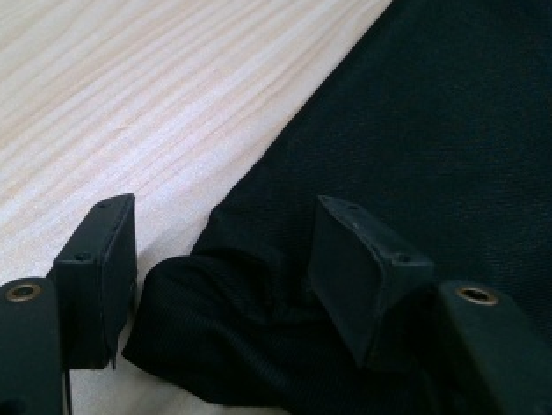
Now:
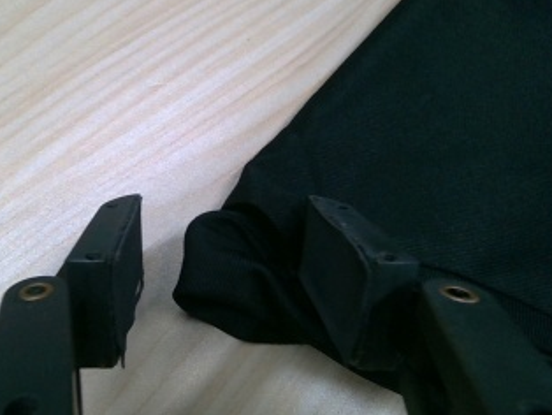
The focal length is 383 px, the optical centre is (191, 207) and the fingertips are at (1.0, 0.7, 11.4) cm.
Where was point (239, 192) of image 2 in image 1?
[210, 237]
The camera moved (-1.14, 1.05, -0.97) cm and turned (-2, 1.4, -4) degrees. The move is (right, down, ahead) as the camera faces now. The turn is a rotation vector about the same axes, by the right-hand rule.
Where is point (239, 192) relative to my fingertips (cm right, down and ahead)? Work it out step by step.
In image 1: (210, 237)
Lens distortion: small
Without the rotation = (210, 237) rotated by (2, -1.4, 4) degrees = (199, 224)
Parallax in x = 199 - 239 = -40 px
Pixels from centre = 199 - 191 = 8 px
Depth = (focal length · move right - pixels from centre · move ahead) / parallax = (383 · (-1.14) - 8 · (-0.97)) / (-40) = (-436.62 - (-7.76)) / (-40) = -428.86 / (-40) = 10.7 cm
Right of the camera = (x - centre x) · depth / focal length = (239 - 191) · 10.7 / 383 = 1.3 cm
Down from the camera = (y - centre y) · depth / focal length = (192 - 207) · 10.7 / 383 = -0.4 cm
Offset = (right, down, depth) - fingertips = (1.3, -0.4, 10.7) - (1.0, 0.7, 11.4) = (0.3, -1.1, -0.7) cm
Between the fingers? maybe
